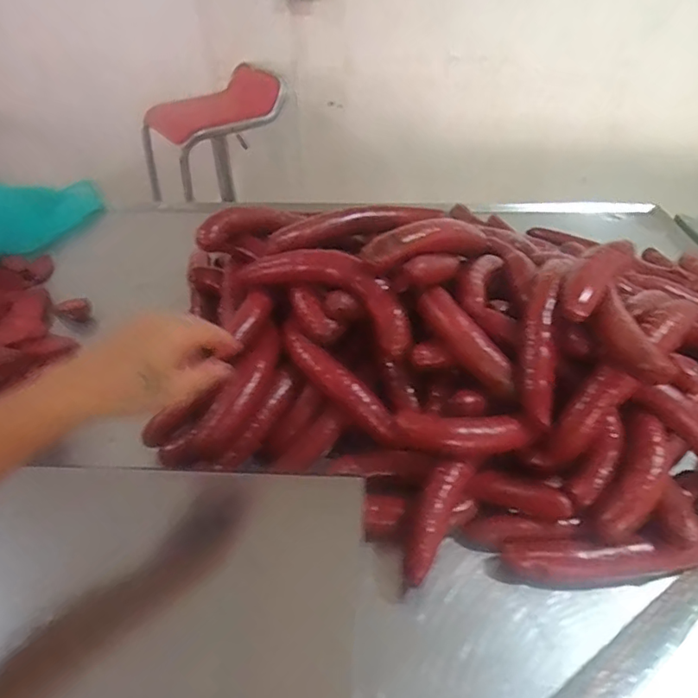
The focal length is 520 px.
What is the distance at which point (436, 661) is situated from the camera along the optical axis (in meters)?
0.460

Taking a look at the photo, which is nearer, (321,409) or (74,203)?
(321,409)

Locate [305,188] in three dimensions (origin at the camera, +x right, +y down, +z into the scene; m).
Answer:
(-0.197, -0.722, 2.349)

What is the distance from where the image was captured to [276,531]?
570 millimetres

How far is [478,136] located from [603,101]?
0.512 metres

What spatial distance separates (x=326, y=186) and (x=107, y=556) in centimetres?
208.2

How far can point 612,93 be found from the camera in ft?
6.979

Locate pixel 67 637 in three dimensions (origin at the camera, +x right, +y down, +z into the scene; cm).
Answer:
(-25.4, 26.1, 47.0)

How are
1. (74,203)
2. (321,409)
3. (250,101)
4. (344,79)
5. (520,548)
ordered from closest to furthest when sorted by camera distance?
(520,548) < (321,409) < (74,203) < (250,101) < (344,79)

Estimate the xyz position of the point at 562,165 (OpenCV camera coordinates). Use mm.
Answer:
(945, -811, 2303)

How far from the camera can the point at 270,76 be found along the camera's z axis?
1915 mm

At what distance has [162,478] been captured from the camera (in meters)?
0.511

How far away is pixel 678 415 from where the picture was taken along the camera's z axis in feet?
1.745

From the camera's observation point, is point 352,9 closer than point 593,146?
Yes

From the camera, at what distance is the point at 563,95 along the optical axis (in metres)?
2.137

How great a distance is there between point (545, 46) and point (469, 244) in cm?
184.9

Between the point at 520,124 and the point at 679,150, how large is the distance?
2.279 ft

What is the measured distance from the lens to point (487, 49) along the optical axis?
80.62 inches

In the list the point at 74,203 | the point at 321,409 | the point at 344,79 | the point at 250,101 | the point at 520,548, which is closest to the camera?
the point at 520,548

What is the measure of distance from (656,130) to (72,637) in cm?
259.8

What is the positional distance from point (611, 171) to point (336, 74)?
4.172 feet

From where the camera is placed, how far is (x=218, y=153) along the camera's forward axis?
214.1cm

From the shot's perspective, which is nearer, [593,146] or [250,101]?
[250,101]
